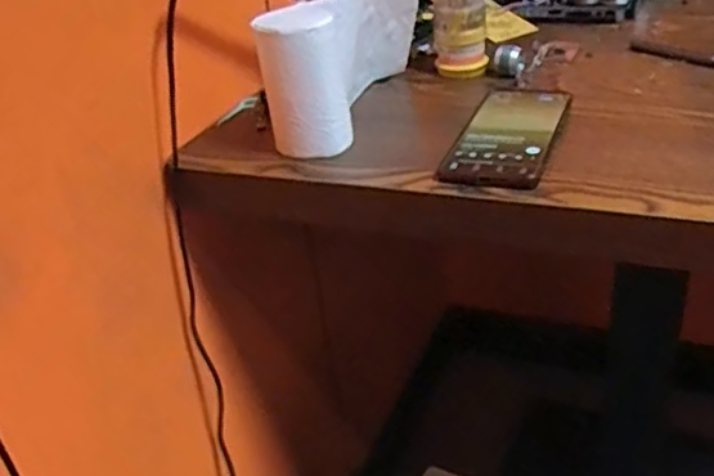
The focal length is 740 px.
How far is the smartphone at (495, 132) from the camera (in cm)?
57.4
